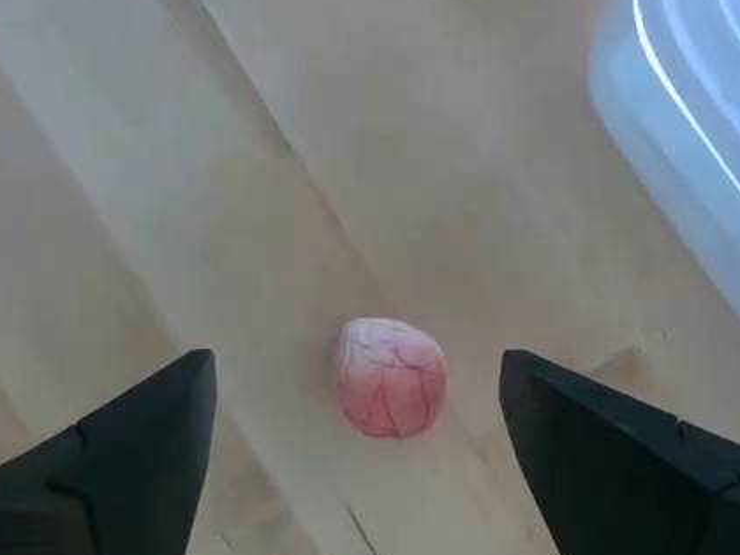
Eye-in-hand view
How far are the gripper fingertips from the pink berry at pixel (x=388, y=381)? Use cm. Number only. 0.5
